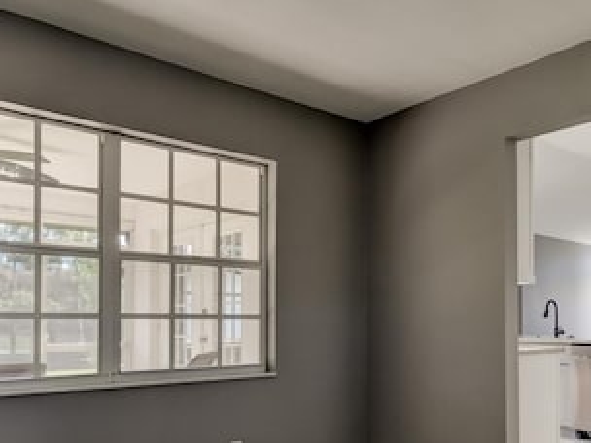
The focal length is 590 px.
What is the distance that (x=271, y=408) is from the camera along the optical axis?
360cm

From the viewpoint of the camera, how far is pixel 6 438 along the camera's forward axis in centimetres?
269

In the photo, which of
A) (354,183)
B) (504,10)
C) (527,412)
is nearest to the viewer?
(504,10)

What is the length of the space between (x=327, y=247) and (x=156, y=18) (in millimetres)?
1787

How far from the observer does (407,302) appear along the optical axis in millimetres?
3881

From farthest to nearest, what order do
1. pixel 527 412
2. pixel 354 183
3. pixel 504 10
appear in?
pixel 354 183
pixel 527 412
pixel 504 10

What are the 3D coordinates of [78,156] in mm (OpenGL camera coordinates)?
(-1096, 318, -3165)

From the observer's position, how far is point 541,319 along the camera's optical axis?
25.5 ft

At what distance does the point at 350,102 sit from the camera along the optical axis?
397 cm

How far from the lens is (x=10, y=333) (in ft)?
9.28

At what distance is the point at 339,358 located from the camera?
13.1 ft

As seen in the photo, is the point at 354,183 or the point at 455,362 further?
the point at 354,183

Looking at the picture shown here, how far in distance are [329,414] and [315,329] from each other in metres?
0.59

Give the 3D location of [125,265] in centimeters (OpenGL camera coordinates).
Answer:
(-90, -25, -321)

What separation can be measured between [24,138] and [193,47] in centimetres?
96

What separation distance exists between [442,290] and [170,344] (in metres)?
1.69

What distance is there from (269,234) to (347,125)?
1.05 meters

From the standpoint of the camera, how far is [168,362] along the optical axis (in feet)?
10.8

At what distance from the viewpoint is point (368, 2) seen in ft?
9.06

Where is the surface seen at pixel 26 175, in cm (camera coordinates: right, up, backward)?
(-128, 20, -297)

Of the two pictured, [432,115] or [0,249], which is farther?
[432,115]

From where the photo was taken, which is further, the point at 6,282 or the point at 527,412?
the point at 527,412

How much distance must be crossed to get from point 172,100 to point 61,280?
1168 millimetres
